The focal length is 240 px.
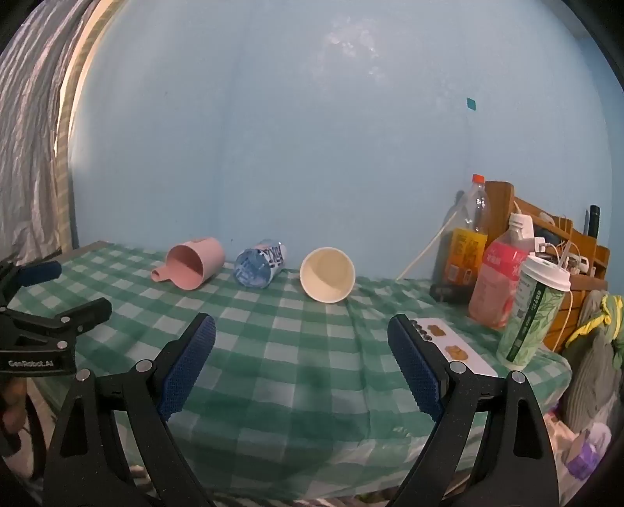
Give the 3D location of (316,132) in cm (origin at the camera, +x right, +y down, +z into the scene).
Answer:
(2.7, -24.9, 45.1)

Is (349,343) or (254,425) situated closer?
(254,425)

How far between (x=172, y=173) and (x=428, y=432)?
2.027 feet

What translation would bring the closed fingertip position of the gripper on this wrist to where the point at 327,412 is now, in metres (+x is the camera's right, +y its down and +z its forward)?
(0.020, 0.097, 0.041)

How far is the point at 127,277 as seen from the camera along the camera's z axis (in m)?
0.346

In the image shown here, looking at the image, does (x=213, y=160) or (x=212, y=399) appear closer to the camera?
(x=212, y=399)

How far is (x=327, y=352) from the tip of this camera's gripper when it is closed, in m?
0.148

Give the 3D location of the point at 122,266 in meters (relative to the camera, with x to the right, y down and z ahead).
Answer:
(-0.358, 0.026, 0.380)

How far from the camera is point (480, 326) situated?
1.022ft

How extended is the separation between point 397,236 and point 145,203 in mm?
597

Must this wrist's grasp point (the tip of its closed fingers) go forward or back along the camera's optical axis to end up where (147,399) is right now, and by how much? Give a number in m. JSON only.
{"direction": "back", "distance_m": 0.079}

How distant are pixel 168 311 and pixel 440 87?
0.717 meters

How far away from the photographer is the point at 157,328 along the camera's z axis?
23.9 cm

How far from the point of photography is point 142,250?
488 millimetres

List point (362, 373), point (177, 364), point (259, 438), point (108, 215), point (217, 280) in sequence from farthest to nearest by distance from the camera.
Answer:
point (108, 215) > point (217, 280) > point (362, 373) > point (259, 438) > point (177, 364)

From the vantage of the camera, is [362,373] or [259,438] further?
[362,373]

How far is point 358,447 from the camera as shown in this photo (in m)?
0.134

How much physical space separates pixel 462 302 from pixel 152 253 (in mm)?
686

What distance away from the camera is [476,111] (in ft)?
1.369

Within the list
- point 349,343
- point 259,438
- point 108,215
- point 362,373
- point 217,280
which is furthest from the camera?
point 108,215

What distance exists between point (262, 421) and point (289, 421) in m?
0.022

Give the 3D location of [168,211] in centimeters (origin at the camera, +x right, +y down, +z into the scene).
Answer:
(-31.1, -9.6, 49.1)

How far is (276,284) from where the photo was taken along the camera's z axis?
1.407 ft

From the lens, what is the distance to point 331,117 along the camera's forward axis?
0.442 metres

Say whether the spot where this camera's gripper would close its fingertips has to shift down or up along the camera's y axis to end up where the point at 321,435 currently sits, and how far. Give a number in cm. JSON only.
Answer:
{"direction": "down", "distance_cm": 10.3}

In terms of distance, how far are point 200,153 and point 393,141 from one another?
419 mm

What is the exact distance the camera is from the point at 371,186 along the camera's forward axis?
0.478 metres
